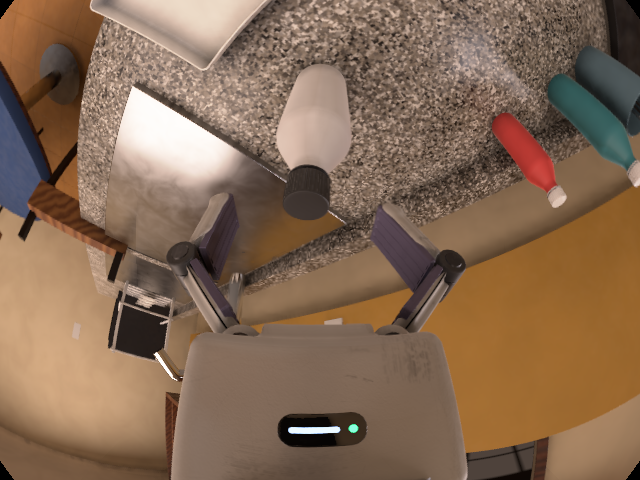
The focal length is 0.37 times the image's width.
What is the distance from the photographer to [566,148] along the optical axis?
9.64 inches

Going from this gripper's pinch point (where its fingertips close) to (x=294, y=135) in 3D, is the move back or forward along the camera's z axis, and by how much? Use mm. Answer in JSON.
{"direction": "forward", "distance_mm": 33}

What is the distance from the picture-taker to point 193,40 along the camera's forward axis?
0.190 metres

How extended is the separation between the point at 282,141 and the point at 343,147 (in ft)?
0.166

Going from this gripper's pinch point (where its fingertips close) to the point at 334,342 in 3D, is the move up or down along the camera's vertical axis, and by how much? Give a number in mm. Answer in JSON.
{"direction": "down", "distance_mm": 42}

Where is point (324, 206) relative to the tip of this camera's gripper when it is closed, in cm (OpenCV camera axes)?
(0.7, -0.6, 1.9)

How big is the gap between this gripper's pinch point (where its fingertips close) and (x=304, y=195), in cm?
1.6

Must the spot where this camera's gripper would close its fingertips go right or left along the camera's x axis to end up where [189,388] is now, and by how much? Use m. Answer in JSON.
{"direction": "left", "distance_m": 0.027}

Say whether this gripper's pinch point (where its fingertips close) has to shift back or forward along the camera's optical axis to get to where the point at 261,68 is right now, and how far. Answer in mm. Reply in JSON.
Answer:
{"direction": "forward", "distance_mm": 109}

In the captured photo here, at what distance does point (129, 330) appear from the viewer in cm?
102.9

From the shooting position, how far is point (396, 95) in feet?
0.918

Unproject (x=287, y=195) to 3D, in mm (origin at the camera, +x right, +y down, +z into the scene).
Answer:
(-21, -28, 147)

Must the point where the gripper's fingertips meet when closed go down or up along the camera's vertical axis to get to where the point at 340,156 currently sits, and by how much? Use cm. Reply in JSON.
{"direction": "up", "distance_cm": 5.2}

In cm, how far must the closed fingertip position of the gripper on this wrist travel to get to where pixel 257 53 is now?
25.0

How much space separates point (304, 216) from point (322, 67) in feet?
0.665

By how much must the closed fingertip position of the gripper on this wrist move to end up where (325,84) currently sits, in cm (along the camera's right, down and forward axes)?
(0.9, -13.8, 6.3)

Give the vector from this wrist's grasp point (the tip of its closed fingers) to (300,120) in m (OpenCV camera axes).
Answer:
(-0.012, -0.077, 0.031)

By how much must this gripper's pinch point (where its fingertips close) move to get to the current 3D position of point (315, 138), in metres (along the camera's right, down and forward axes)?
(0.000, -0.059, 0.029)

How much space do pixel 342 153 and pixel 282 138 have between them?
0.051 metres

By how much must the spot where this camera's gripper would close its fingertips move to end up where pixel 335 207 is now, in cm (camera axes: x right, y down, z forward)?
(3.7, -5.3, 36.6)
